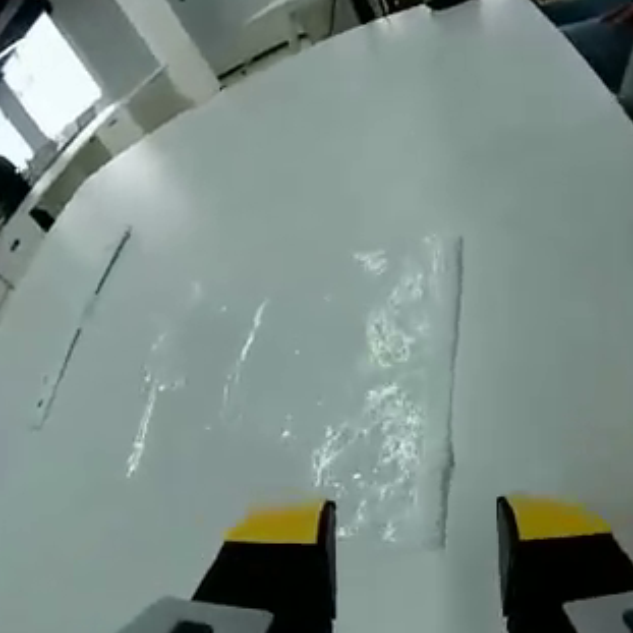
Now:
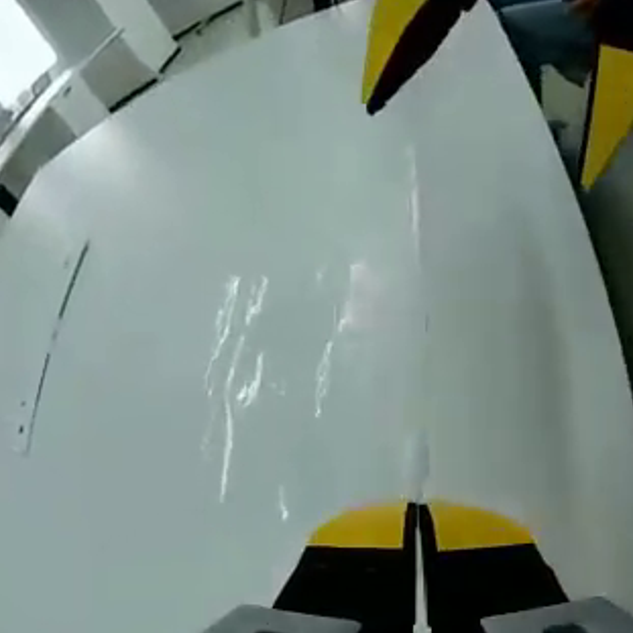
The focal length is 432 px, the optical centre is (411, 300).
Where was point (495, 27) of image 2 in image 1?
[540, 26]
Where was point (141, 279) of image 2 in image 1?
[177, 263]
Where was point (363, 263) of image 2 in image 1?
[420, 225]
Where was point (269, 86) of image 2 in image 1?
[317, 89]
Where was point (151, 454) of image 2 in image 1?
[167, 435]
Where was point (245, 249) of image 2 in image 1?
[290, 224]
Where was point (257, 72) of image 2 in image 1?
[304, 80]
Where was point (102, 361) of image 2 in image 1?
[127, 344]
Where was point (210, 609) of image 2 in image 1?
hidden
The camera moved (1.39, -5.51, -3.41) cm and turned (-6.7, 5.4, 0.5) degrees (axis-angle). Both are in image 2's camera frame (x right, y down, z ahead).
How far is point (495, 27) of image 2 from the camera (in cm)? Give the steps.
Match in image 1: (540, 26)
Lens distortion: too large to triangulate
Depth by eye ≈ 43.8 cm
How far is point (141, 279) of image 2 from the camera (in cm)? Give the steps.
Match in image 1: (177, 263)
Lens distortion: too large to triangulate
Depth by eye ≈ 38.5 cm
